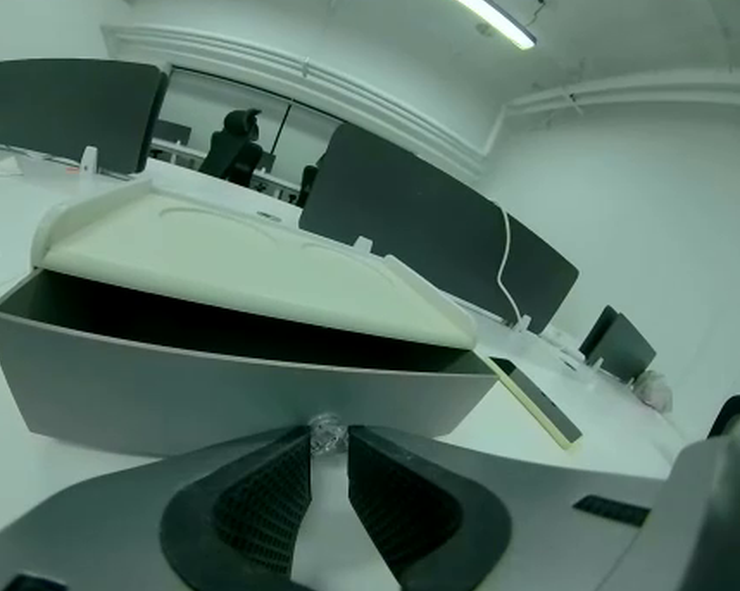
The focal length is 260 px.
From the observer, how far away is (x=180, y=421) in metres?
0.082

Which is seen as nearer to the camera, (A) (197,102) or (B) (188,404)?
(B) (188,404)

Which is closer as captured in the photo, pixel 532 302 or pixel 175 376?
pixel 175 376

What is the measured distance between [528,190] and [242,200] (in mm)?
3075

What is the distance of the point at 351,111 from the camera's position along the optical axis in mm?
2852

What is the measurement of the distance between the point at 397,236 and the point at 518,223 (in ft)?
0.998

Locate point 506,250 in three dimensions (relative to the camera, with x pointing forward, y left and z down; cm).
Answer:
(60.1, -32.7, -10.7)

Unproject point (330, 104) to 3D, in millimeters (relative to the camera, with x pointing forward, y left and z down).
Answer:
(2804, 417, -2390)

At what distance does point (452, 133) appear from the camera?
2.801 metres

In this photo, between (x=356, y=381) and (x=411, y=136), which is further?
(x=411, y=136)

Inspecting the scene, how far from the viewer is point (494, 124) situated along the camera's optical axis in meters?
2.834

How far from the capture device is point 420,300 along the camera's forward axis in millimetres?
208

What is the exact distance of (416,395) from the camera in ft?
0.420

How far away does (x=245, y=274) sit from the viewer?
11.1 centimetres

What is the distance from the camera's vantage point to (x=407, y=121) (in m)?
2.814

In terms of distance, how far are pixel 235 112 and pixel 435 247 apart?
148.7 cm

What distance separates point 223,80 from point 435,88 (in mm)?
2704
